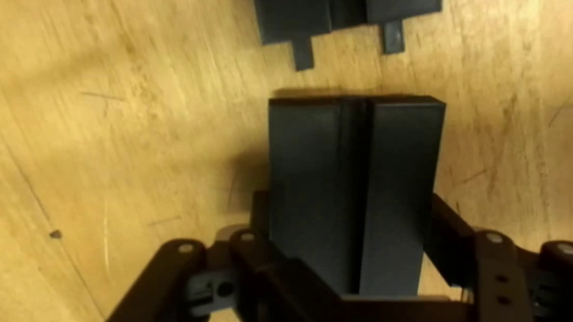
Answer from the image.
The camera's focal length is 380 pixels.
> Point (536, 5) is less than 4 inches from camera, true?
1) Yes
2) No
2)
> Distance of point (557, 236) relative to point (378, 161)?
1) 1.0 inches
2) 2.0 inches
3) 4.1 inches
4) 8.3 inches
3)
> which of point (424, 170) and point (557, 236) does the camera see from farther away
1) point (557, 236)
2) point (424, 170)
1)
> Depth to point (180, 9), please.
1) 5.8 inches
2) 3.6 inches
1)
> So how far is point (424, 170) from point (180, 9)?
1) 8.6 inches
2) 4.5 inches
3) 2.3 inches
2)
